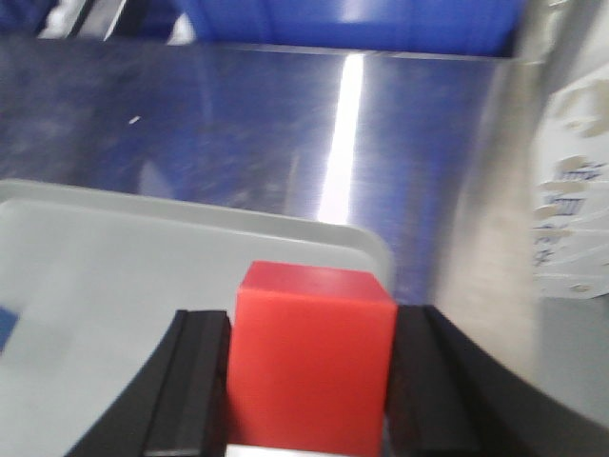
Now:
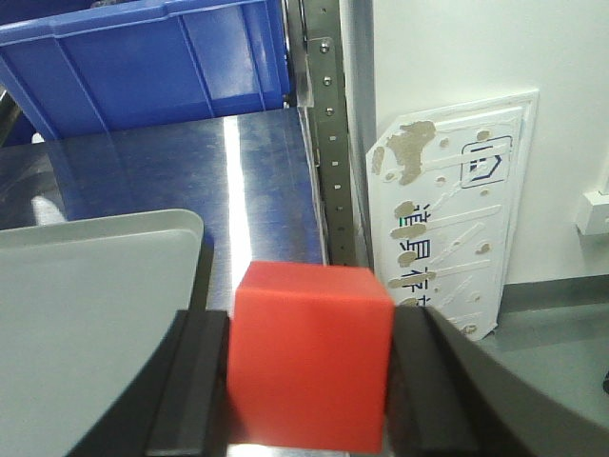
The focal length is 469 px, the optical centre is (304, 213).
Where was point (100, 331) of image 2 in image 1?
hidden
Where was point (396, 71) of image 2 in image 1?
out of view
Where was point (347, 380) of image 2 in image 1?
moved
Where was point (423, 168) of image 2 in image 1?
out of view
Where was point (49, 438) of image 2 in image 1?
out of view
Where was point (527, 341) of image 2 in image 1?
out of view
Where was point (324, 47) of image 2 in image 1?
out of view
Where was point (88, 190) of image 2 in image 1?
[248, 137]
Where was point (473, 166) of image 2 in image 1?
out of view
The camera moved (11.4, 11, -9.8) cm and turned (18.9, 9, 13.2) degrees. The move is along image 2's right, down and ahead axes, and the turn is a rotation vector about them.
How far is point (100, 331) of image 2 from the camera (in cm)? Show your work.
Same point in image 1: hidden, so can't triangulate
Depth by eye ≈ 34.4 cm
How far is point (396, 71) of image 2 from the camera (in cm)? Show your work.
Same point in image 1: out of view, so can't triangulate
Depth by eye ≈ 80.9 cm
